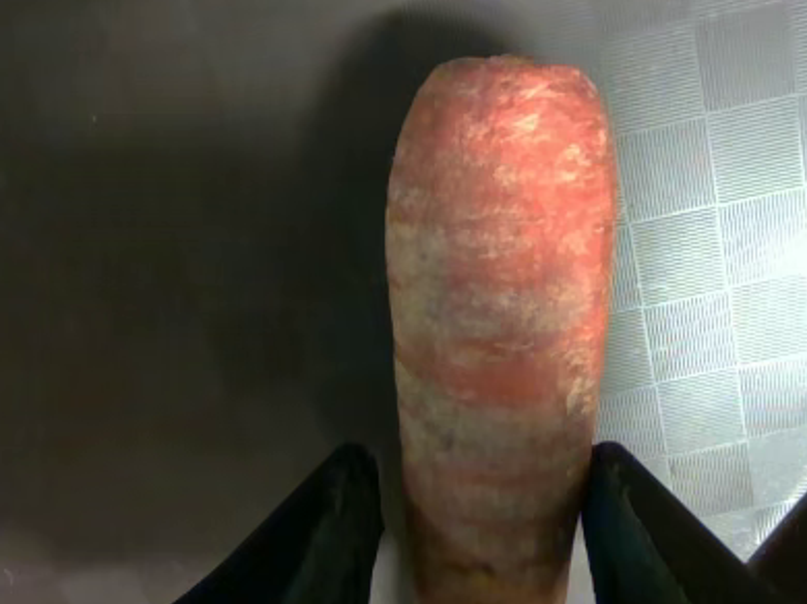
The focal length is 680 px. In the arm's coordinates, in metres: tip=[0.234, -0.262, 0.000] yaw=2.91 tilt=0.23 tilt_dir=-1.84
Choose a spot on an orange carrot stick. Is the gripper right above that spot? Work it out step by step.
Orange carrot stick: pixel (499, 280)
Spot straight below the gripper: (466, 476)
Gap right in the picture ≈ 0.003 m
Gap up in the picture ≈ 0.036 m
Picture right, in the arm's axes = (cos(yaw), sin(yaw)) = (cos(2.91), sin(2.91)) = (-0.973, 0.230)
Picture up, in the arm's axes = (-sin(yaw), cos(yaw)) = (-0.230, -0.973)
Move = gap right · picture right + gap up · picture up = 0.003 · (-0.973, 0.230) + 0.036 · (-0.230, -0.973) = (-0.011, -0.034) m
Target = tip + move = (0.234, -0.262) + (-0.011, -0.034) = (0.223, -0.296) m
Distance to move = √((-0.011)² + (-0.034)²) = 0.036 m
Lined up (within 0.02 m)? 0.036 ≥ 0.02, so no
